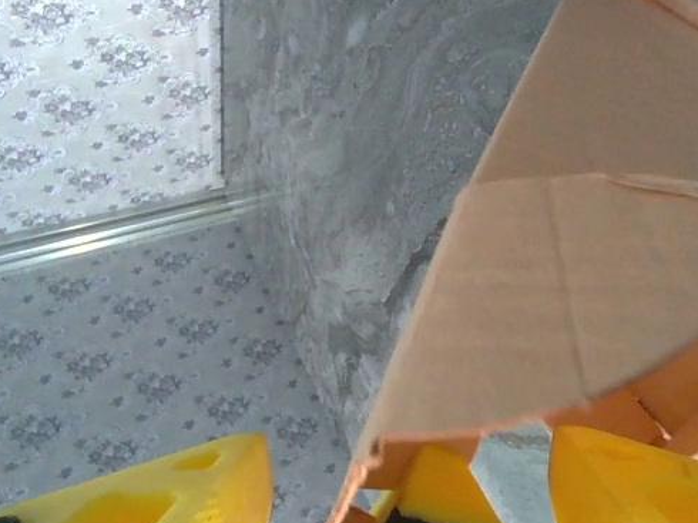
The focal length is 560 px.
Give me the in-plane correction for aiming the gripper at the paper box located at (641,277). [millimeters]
21 mm to the right, 47 mm up
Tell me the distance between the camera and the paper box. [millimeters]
roughly 53 mm
